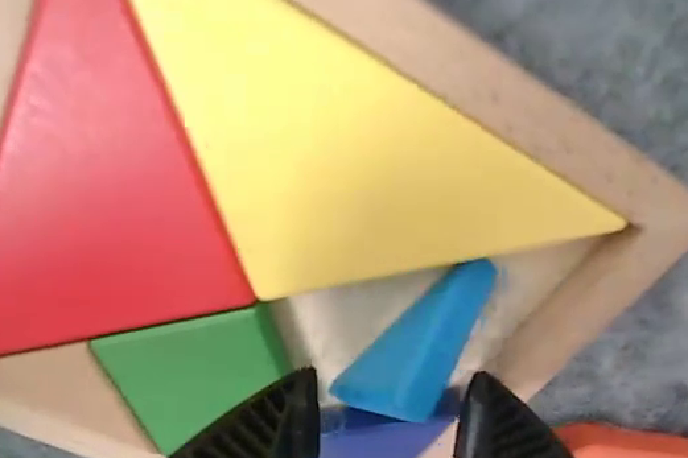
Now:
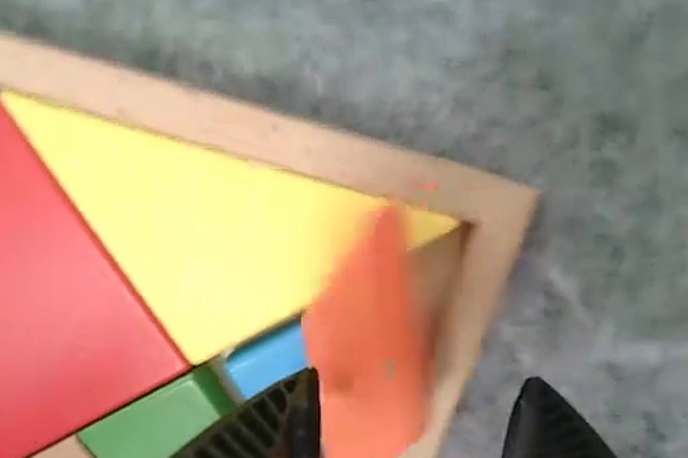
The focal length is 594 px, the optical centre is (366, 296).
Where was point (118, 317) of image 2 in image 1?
[181, 227]
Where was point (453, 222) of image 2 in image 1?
[620, 222]
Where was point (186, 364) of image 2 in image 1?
[251, 297]
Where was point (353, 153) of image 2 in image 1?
[543, 113]
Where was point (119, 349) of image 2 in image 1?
[172, 263]
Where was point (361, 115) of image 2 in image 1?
[555, 60]
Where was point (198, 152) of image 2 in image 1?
[352, 53]
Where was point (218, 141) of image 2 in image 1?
[383, 47]
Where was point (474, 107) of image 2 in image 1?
[685, 91]
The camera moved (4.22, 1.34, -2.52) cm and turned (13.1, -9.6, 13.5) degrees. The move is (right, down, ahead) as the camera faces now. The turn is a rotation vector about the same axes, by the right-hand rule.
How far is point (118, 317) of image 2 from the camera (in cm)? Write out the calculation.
In image 1: (181, 227)
Lens distortion: small
Corrected for the turn = (181, 227) rotated by (-13.1, 9.6, -13.5) degrees = (290, 395)
Disparity in x = 290 − 118 = 172 px
Pixels from centre = 290 − 366 = -76 px
Depth = (focal length × move right − pixels from centre × move ahead) / disparity = (594 × 4.22 − (-76) × (-2.52)) / 172 = (2506.68 − 191.52) / 172 = 2315.16 / 172 = 13.5 cm
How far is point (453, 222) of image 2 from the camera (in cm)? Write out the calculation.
In image 1: (620, 222)
Lens distortion: small
Corrected for the turn = (620, 222) rotated by (-13.1, 9.6, -13.5) degrees = (732, 283)
Disparity in x = 732 − 453 = 279 px
Pixels from centre = 732 − 366 = 366 px
Depth = (focal length × move right − pixels from centre × move ahead) / disparity = (594 × 4.22 − 366 × (-2.52)) / 279 = (2506.68 − (-922.32)) / 279 = 3429 / 279 = 12.3 cm
